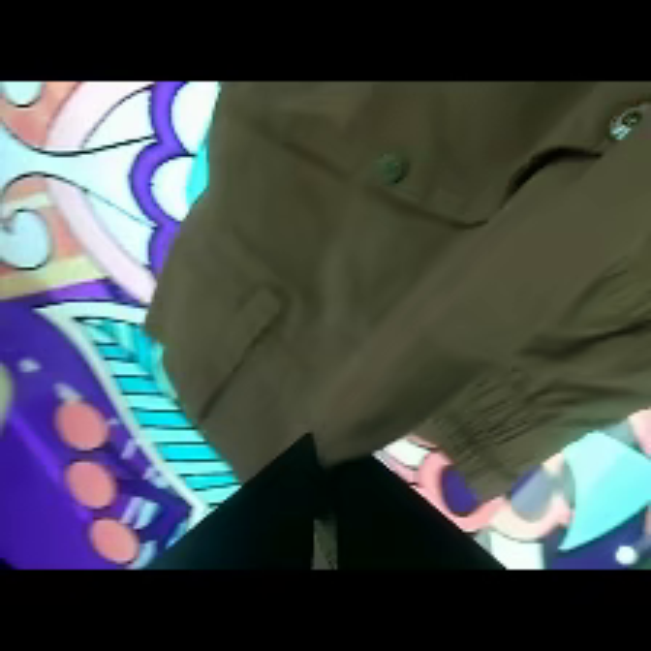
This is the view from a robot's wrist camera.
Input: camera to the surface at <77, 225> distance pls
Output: 30.8cm
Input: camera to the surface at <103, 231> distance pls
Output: 30.6cm
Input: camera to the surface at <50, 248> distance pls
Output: 31.8cm
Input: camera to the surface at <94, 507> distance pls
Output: 37.6cm
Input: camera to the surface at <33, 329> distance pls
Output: 34.1cm
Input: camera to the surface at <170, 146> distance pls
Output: 27.8cm
